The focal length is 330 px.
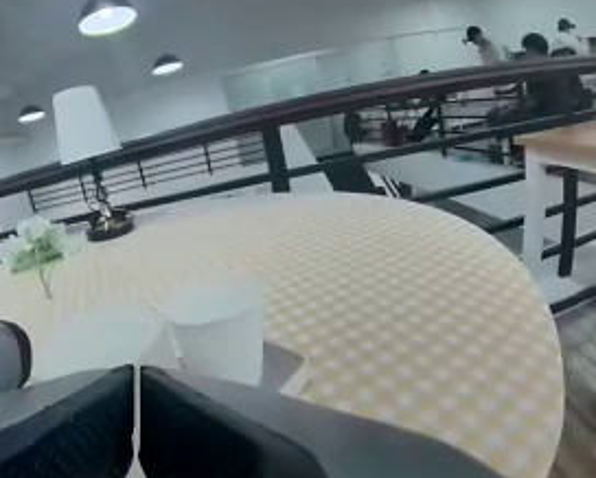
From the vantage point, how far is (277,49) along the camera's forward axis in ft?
16.62

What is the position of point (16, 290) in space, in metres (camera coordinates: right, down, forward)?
(-0.471, 0.104, 0.429)

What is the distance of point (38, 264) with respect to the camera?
1.741ft

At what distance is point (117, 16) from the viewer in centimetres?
198.6

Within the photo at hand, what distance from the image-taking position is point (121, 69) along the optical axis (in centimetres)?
445.0

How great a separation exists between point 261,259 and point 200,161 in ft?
17.55

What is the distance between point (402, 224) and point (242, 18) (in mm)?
5381

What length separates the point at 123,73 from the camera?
4.51m

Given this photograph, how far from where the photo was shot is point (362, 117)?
219.10 inches

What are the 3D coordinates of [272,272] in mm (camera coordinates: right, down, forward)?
(-31, 44, 444)

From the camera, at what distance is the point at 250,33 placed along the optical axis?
15.800 feet

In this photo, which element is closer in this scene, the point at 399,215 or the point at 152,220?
the point at 399,215

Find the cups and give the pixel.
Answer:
[211,321]

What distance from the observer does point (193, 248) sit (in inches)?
21.77

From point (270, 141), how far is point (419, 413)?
3.083 ft

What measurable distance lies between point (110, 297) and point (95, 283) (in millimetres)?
73

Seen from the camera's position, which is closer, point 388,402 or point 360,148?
point 388,402

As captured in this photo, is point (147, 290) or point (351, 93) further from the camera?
point (351, 93)
